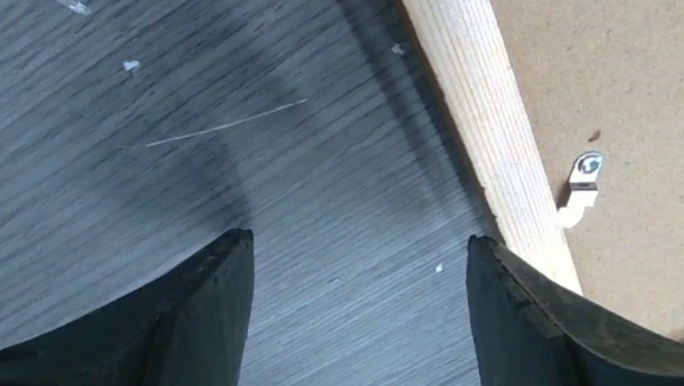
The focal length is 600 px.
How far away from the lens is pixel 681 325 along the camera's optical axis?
0.680ft

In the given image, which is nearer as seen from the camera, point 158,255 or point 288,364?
point 158,255

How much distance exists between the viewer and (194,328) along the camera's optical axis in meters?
0.10

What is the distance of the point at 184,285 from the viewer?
0.11 metres

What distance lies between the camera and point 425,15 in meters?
0.11

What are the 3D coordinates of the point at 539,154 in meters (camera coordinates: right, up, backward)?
(0.045, 0.009, -0.135)

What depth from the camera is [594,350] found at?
7.4 cm

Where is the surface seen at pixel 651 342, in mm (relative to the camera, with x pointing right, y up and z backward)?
(42, -20, -79)

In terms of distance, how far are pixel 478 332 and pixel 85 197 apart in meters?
0.09

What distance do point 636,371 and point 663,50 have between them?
0.10 m

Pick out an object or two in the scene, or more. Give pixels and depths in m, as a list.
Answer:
- small metal clip (580,181): 0.154 m

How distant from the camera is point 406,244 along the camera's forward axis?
0.551 ft

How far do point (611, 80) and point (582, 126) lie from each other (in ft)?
0.04

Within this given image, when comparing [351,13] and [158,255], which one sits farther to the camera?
[158,255]

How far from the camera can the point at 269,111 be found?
0.13 meters

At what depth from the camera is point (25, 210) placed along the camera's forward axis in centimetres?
14.0

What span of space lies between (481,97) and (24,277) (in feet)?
0.39

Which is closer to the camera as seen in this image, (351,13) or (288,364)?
(351,13)
